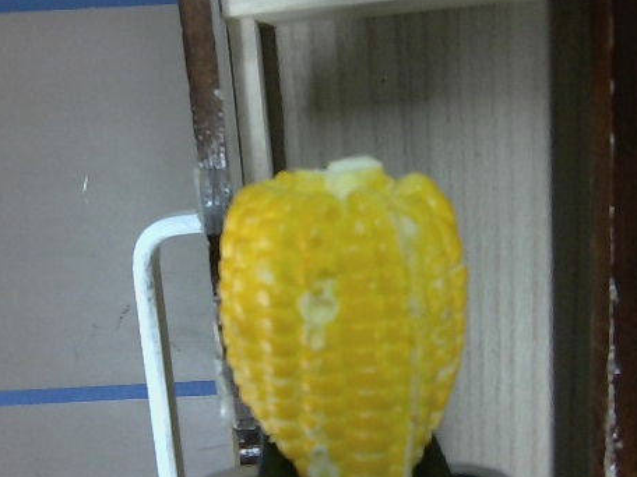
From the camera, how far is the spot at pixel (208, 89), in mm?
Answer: 195 millimeters
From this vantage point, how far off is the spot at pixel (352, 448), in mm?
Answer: 121 millimeters
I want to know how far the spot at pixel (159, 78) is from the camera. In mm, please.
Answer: 374 millimeters
